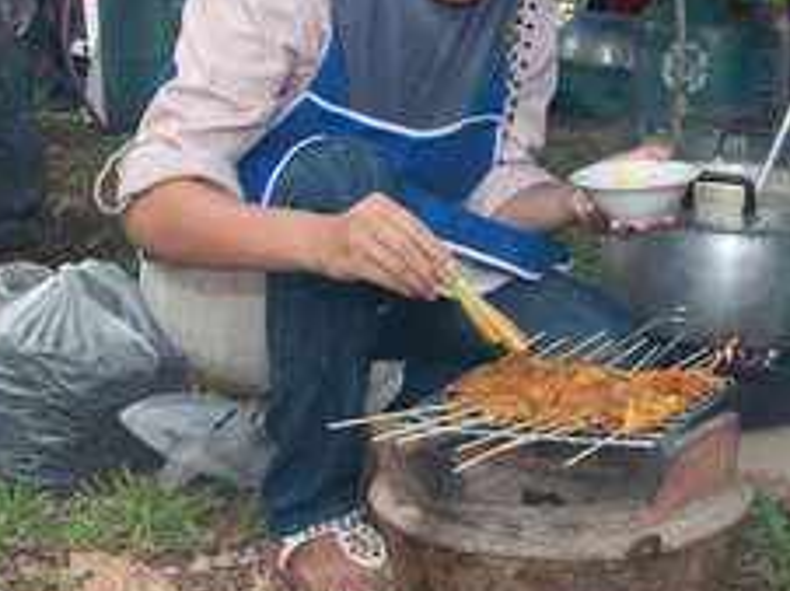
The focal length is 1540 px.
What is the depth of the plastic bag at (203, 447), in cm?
318.8
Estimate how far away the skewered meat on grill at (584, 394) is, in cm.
219.3
